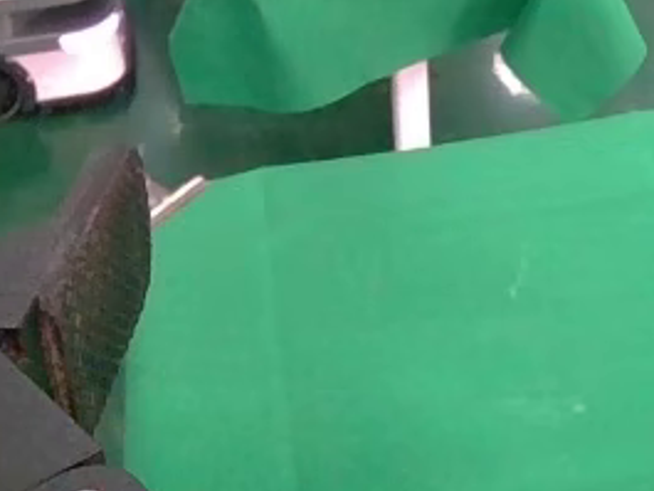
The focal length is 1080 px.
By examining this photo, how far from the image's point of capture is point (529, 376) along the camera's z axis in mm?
670

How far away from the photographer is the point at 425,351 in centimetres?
69.4

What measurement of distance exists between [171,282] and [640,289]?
321 mm

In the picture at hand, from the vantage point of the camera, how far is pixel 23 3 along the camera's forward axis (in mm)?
1715

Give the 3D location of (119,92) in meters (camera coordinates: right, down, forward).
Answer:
(-0.355, -0.268, 1.888)

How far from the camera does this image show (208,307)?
2.437 ft

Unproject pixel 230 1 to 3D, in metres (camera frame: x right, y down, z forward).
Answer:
(-0.110, -0.286, 1.247)

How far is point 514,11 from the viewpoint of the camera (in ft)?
4.478

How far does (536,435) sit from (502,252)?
161 millimetres

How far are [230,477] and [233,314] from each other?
0.134 m

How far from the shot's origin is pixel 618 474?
0.611 meters

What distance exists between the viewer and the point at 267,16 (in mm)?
1250

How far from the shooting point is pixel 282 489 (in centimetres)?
62.4

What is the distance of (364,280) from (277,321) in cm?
6.8

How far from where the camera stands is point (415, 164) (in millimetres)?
844

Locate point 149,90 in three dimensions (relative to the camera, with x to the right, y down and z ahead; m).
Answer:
(-0.305, -0.274, 1.893)
